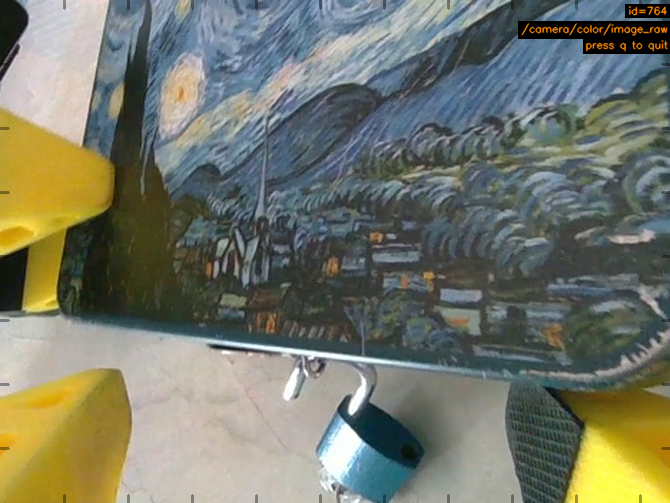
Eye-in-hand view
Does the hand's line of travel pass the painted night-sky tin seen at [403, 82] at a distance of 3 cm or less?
no

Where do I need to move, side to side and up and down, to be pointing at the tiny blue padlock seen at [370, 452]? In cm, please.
You'd go 1.4 cm right and 5.3 cm down.

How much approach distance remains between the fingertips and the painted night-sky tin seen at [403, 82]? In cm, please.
The painted night-sky tin seen at [403, 82]: 2.3 cm.

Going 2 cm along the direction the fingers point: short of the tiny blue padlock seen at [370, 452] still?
yes

